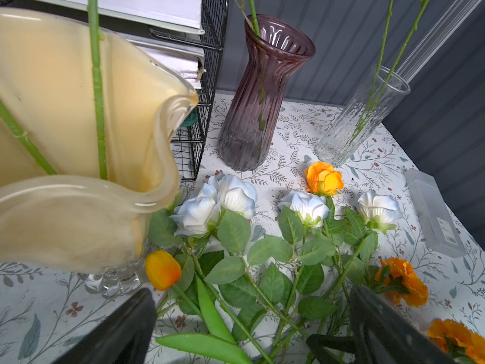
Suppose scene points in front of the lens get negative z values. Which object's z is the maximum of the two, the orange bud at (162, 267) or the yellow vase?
The yellow vase.
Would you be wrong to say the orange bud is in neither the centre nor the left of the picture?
Yes.
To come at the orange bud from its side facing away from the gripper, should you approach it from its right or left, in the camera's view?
Left.
